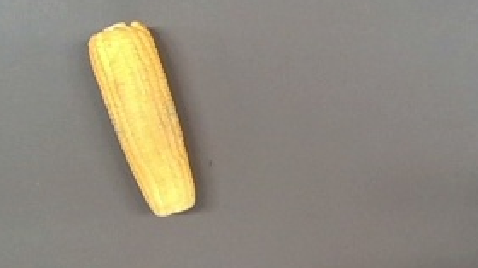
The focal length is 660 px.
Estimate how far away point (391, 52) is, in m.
0.54
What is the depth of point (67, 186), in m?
0.56
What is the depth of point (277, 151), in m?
0.56
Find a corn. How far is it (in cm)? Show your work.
Location: (142, 122)
Opposite edges: (114, 24), (177, 214)
Apparent size = √((177 - 114)² + (214 - 24)²) = 200 px
Physical size ≈ 15.5 cm
Distance from the camera = focal length · physical size / apparent size = 660 · 15.5 / 200 = 51.1 cm
